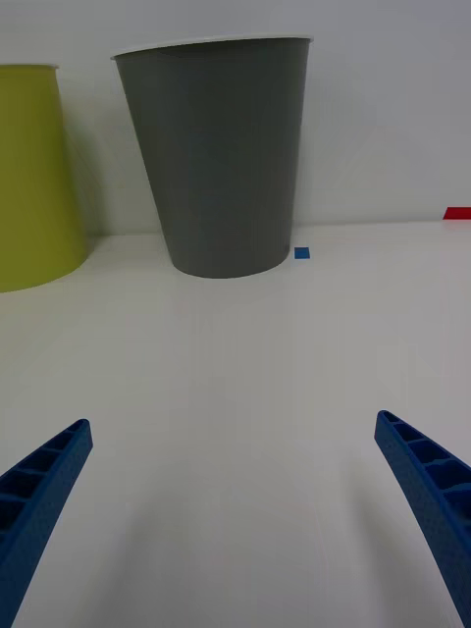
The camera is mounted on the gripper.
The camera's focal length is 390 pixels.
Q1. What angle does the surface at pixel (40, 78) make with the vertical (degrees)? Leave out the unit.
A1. 4

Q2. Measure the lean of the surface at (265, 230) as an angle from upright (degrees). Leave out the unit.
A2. 7

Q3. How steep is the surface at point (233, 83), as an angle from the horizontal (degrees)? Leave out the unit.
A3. 77

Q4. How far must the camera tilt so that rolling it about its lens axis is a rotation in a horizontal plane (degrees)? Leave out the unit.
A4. 59

